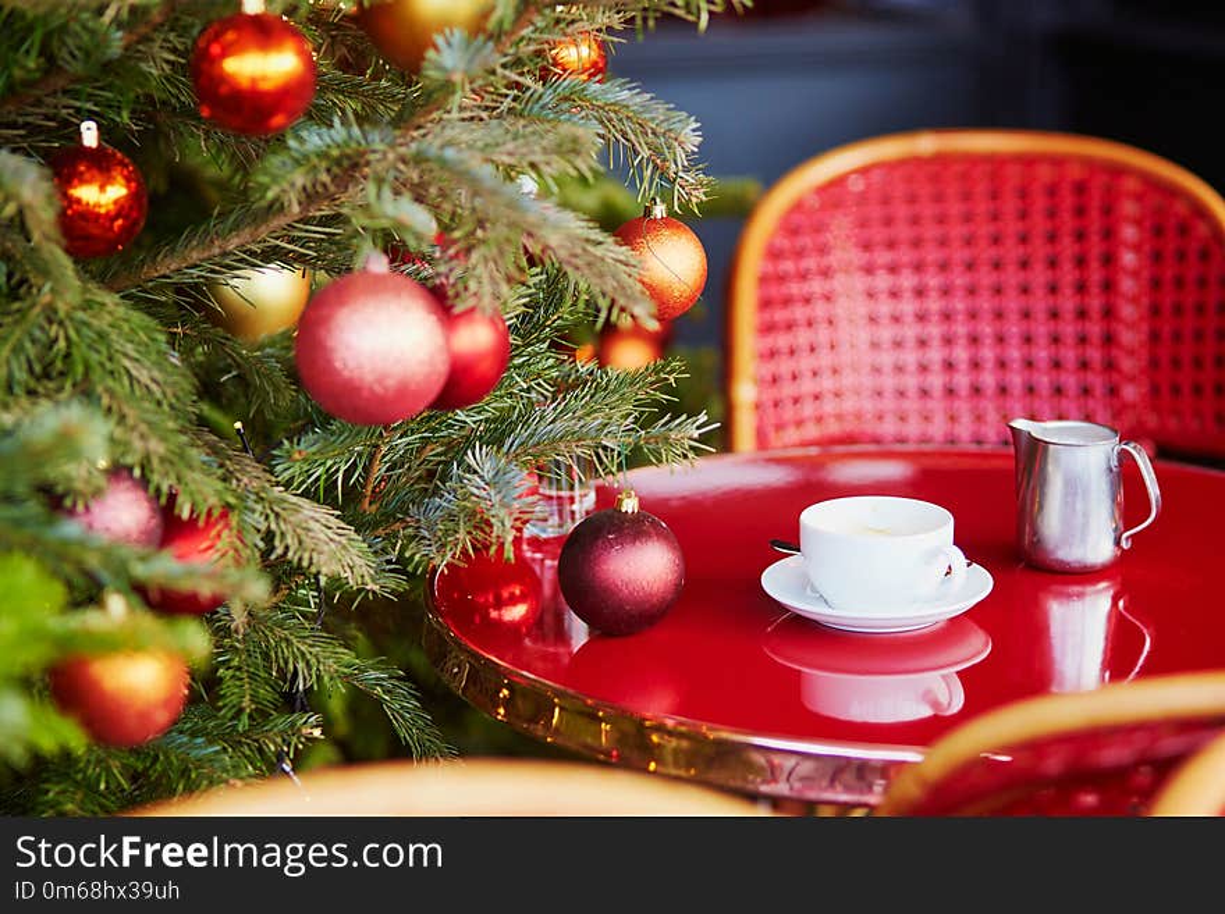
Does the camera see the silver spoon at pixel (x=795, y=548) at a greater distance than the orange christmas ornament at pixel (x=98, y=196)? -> Yes.
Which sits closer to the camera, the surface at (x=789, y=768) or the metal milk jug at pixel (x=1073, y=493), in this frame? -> The surface at (x=789, y=768).
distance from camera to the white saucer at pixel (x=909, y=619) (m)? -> 1.42 meters.
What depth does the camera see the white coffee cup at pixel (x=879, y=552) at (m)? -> 1.42 meters.
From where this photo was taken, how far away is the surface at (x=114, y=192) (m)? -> 1.31 meters.
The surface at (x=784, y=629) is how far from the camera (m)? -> 1.46 meters.
